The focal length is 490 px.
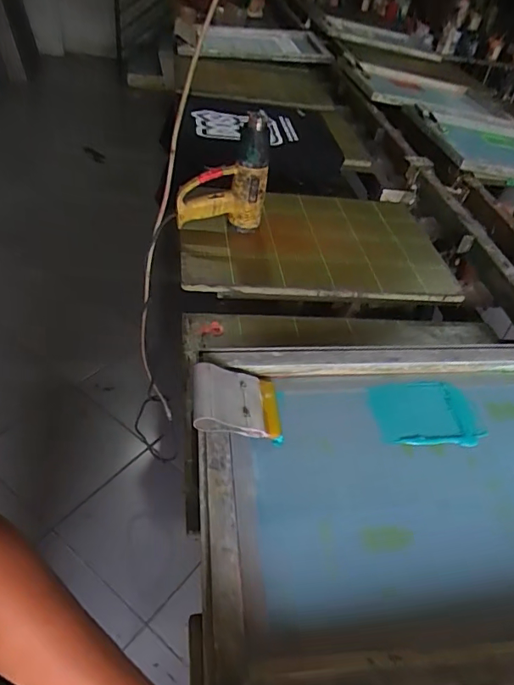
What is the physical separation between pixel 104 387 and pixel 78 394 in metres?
0.12

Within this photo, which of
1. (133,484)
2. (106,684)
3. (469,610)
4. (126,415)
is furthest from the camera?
(126,415)

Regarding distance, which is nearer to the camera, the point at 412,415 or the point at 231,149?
the point at 412,415

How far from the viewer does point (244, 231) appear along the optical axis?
1055mm

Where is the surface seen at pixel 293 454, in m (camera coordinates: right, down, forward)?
(0.050, 0.152, 0.664)

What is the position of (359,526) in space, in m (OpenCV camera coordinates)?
(0.126, 0.227, 0.604)

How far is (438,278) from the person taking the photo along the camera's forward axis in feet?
3.43

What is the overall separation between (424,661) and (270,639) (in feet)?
0.50

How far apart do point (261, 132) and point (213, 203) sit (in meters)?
0.17

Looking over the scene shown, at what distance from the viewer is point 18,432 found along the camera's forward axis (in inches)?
75.55

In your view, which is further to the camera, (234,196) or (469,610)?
(234,196)

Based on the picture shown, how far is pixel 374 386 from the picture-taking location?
767mm

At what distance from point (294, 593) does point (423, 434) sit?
295 millimetres

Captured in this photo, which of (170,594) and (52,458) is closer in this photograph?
(170,594)

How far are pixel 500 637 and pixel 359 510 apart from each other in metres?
0.19

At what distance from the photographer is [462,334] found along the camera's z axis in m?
0.94

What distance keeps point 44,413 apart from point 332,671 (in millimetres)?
1707

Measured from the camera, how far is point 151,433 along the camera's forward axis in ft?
5.51

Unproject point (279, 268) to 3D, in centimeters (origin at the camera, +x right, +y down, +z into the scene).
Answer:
(4.6, -15.2, 100.6)

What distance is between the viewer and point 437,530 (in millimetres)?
605

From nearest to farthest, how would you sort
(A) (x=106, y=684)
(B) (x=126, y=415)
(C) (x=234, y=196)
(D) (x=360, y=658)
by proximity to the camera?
(A) (x=106, y=684) → (D) (x=360, y=658) → (C) (x=234, y=196) → (B) (x=126, y=415)

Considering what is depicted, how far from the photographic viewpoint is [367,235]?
1.13 m

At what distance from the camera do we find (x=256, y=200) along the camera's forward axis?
99.5cm
